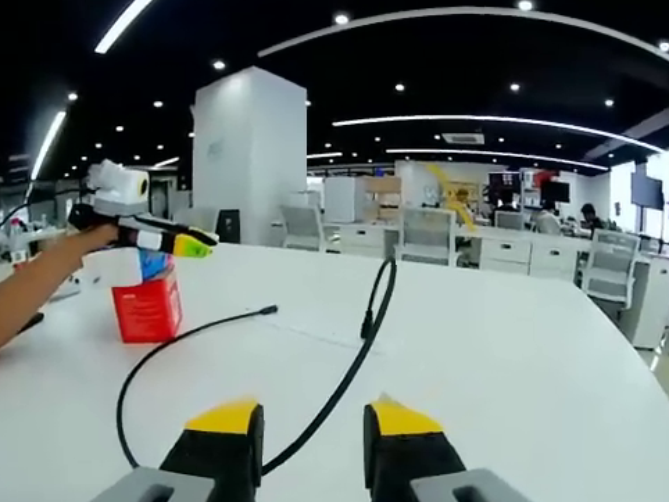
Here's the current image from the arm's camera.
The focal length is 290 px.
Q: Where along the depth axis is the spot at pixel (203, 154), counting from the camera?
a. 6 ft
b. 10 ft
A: b. 10 ft
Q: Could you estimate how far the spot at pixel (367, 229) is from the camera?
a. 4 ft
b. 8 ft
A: b. 8 ft
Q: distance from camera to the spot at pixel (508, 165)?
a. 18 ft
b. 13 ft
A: a. 18 ft
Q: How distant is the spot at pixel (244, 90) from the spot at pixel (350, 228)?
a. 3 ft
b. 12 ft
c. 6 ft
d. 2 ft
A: c. 6 ft
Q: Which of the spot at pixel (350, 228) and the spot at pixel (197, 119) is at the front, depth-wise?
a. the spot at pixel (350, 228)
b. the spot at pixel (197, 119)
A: a. the spot at pixel (350, 228)
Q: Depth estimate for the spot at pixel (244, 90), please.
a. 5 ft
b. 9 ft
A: b. 9 ft
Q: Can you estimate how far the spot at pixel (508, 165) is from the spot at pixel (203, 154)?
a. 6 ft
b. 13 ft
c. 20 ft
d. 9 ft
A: c. 20 ft
